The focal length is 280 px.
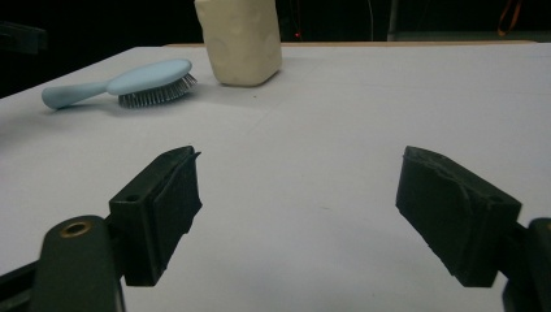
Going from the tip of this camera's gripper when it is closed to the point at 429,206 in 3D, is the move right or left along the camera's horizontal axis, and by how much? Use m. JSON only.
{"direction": "right", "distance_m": 0.038}

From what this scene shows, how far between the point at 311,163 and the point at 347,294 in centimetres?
10.7

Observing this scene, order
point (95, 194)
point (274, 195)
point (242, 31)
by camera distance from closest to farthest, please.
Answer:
1. point (274, 195)
2. point (95, 194)
3. point (242, 31)

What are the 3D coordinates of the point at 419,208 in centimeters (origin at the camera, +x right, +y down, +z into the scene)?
(4.6, 1.7, 8.9)

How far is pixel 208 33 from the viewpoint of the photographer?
0.347 meters

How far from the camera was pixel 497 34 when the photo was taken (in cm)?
130.6

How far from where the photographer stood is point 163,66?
35.5 cm

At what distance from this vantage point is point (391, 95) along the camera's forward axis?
0.988 feet

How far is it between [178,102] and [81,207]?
0.187 m

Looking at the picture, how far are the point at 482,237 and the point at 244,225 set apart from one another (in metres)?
0.137

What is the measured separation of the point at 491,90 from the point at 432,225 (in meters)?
0.272

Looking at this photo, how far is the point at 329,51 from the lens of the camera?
1.496 feet

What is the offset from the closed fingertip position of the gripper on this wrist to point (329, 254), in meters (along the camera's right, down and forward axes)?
(0.022, 0.048, 0.046)

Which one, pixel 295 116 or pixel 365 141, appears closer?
pixel 365 141

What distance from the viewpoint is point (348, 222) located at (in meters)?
0.174

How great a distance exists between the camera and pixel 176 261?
6.58 inches

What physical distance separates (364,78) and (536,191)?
217mm

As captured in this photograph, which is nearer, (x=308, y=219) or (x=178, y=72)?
(x=308, y=219)

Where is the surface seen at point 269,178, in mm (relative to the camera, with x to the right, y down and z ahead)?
(-4, 18, 217)

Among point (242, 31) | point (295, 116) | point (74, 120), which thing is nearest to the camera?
point (295, 116)

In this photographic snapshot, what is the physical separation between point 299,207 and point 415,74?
0.249 meters

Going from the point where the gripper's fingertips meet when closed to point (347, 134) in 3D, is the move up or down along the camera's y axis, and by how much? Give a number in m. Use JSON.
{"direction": "up", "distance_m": 0.026}

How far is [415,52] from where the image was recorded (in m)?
0.400

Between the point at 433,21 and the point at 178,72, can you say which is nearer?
the point at 178,72

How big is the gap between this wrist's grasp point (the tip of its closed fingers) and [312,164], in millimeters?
114

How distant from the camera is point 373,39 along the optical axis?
1621mm

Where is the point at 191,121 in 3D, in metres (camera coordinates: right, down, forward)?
(-0.093, -0.038, 0.316)
